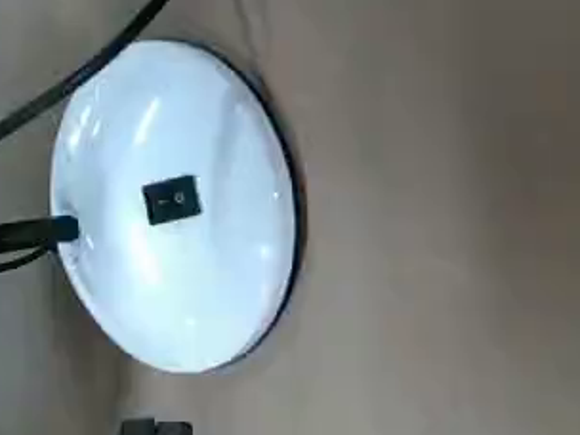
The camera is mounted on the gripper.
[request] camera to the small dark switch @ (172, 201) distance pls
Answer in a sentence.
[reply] The small dark switch @ (172, 201) lies at roughly 28.6 centimetres from the camera.
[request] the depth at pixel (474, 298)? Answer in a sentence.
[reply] From where the picture was taken, pixel (474, 298) is about 23.2 centimetres away.
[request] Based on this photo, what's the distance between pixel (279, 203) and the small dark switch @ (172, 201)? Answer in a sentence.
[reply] The 3D distance between pixel (279, 203) and the small dark switch @ (172, 201) comes to 4.9 centimetres.
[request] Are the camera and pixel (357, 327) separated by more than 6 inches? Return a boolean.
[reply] true
